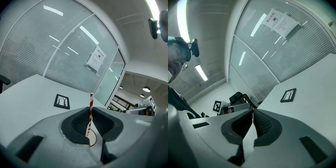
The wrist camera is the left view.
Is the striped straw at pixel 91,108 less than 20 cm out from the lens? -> yes
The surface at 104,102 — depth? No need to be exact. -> approximately 178 cm
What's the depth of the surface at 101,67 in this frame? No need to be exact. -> approximately 107 cm
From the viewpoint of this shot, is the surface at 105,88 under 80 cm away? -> no
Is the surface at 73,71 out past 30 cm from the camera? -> yes
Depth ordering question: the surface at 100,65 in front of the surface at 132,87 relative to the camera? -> yes
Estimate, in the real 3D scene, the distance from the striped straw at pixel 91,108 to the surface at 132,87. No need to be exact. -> approximately 670 cm
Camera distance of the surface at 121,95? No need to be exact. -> approximately 511 cm
